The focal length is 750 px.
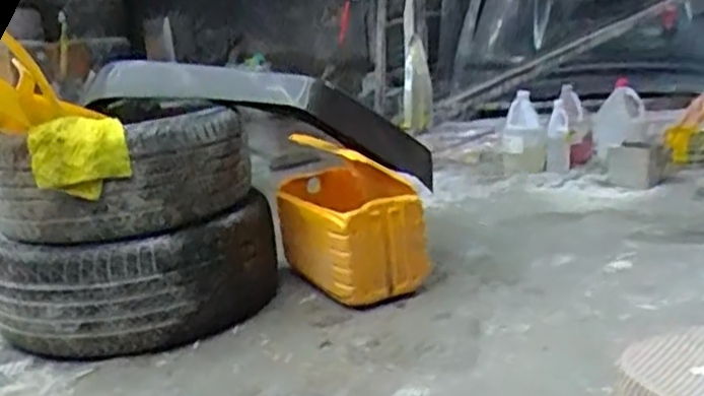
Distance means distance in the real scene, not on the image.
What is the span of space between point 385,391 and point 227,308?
0.479 m

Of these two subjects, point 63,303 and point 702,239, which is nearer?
point 63,303

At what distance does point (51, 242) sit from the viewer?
1.553 metres

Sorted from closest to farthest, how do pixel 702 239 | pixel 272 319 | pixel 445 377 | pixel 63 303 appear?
pixel 445 377 → pixel 63 303 → pixel 272 319 → pixel 702 239

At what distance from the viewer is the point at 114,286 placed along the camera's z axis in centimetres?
155.7

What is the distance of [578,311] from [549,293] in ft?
0.315

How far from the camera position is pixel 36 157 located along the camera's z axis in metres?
1.506

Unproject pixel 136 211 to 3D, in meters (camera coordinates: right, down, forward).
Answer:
(-0.455, 0.029, 1.577)

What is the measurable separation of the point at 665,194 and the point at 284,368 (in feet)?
4.756

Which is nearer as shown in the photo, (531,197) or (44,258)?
(44,258)

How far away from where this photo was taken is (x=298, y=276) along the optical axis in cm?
203.0

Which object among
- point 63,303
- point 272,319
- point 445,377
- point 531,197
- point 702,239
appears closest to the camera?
point 445,377

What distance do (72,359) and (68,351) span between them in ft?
0.063

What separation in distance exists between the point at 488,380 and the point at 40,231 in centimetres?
96.1

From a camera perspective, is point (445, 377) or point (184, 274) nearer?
point (445, 377)

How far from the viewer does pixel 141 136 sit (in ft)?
5.205

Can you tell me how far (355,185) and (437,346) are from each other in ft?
1.974

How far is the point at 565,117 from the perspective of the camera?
2812 mm

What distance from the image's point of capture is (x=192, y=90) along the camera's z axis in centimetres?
210.5

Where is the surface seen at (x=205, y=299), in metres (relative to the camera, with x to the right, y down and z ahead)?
(-0.316, 0.217, 1.609)

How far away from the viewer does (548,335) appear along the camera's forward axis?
145.2 cm

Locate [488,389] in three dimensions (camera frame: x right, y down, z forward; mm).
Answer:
(241, 337, 1318)

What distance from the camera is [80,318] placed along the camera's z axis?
5.093ft
